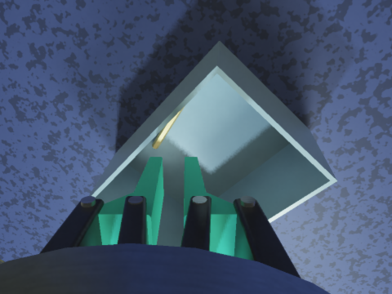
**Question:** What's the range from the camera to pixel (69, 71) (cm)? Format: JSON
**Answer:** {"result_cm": 17.9}

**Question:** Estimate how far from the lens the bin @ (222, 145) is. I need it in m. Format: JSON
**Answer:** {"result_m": 0.193}

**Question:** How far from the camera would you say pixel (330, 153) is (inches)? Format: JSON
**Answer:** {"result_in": 7.6}

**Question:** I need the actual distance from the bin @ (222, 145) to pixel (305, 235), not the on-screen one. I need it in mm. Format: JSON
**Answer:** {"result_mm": 103}

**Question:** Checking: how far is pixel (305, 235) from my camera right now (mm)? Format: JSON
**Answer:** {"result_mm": 230}

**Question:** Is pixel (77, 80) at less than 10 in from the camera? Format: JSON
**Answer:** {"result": true}

